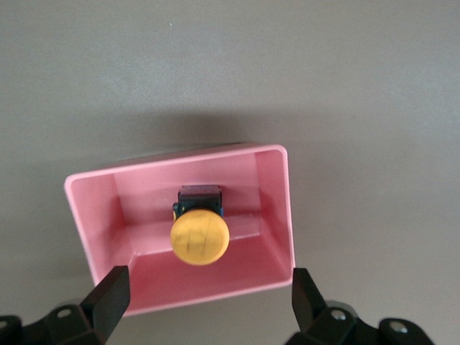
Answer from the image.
how wide would u say the matte yellow button at <200, 235> is
In cm, please.
3.8 cm
How far into the scene is the pink bin at <120, 204>, counting from the camera, in cm?
24.7 cm
Estimate depth: the matte yellow button at <200, 235>. In cm, please.
18.0 cm
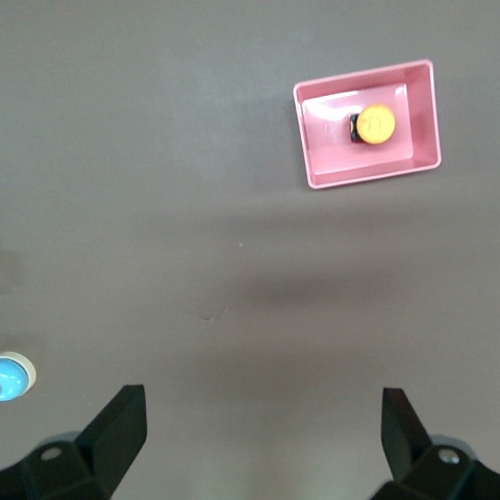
How far into the scene is the matte yellow button at <376, 122>, counting from the camera, in cm?
40.7 cm
Estimate depth: the pink bin at <336, 160>. In cm, please.
49.5 cm
